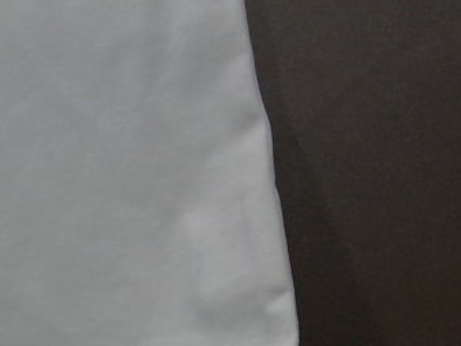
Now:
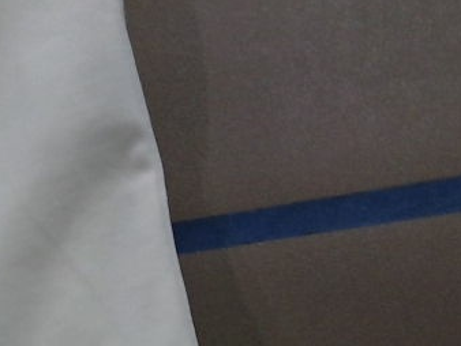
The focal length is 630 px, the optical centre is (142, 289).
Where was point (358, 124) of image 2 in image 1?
out of view
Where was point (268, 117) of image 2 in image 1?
out of view
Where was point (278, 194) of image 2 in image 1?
out of view
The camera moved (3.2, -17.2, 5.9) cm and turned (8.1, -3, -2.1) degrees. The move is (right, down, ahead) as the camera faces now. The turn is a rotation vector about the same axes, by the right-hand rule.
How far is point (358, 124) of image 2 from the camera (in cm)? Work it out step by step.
Match in image 1: out of view, so can't triangulate
Depth by eye ≈ 18.1 cm
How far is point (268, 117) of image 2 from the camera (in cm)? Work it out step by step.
Match in image 1: out of view, so can't triangulate
Depth by eye ≈ 18.7 cm
